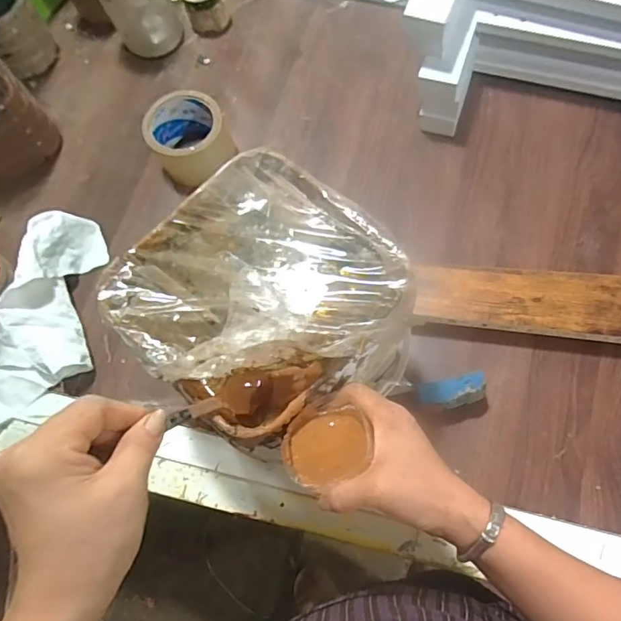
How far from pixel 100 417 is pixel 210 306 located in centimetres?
13.6

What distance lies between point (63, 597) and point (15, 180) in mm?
662

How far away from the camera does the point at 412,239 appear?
62.0 cm

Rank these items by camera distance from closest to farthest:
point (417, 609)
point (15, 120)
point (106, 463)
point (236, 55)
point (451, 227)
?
point (106, 463) < point (417, 609) < point (451, 227) < point (15, 120) < point (236, 55)

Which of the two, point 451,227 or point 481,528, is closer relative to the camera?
point 481,528

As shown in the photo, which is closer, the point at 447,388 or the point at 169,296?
the point at 169,296

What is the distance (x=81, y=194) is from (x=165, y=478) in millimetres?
395

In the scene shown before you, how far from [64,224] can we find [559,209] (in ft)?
1.966

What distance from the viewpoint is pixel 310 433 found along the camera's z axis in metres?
0.366

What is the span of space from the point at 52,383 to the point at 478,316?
19.34 inches

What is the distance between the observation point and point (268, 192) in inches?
17.45

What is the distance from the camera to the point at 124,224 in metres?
0.688

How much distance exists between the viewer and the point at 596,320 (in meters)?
0.501

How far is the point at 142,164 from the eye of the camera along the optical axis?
738 millimetres

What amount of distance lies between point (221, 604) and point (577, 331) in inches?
47.35

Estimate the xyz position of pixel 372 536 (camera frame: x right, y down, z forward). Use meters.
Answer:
(0.065, 0.238, 0.481)

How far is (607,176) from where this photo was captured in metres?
0.612

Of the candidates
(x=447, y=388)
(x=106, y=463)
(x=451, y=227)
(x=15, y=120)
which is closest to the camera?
(x=106, y=463)

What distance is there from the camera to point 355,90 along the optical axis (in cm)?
72.0

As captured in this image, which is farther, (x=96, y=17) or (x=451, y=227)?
(x=96, y=17)

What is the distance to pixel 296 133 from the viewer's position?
704 mm

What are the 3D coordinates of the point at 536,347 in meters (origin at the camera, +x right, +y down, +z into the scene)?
(0.259, 0.044, 0.531)

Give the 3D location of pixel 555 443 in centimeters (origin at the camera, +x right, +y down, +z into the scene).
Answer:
(26.4, 14.3, 48.3)
